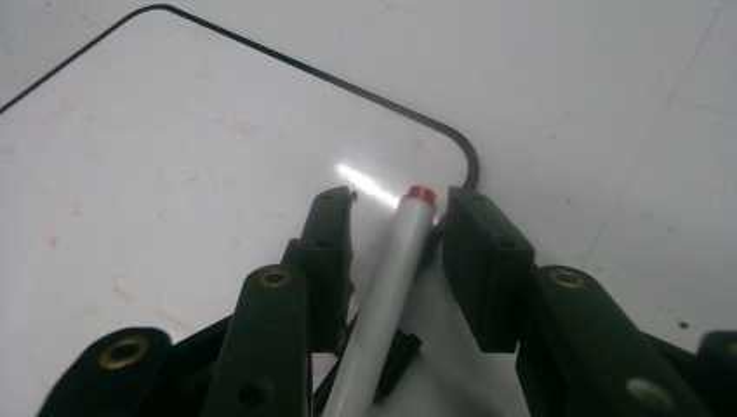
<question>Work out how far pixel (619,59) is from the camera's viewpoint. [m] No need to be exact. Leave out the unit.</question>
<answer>0.14</answer>
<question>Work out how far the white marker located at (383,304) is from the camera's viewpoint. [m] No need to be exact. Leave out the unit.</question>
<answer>0.09</answer>
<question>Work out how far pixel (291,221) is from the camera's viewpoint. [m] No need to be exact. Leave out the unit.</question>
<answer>0.13</answer>
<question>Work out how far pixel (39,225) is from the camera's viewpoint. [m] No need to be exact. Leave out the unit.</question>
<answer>0.14</answer>
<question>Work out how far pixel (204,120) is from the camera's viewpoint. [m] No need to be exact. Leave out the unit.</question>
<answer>0.15</answer>
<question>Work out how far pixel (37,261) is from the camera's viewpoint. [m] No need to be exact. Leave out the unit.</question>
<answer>0.13</answer>
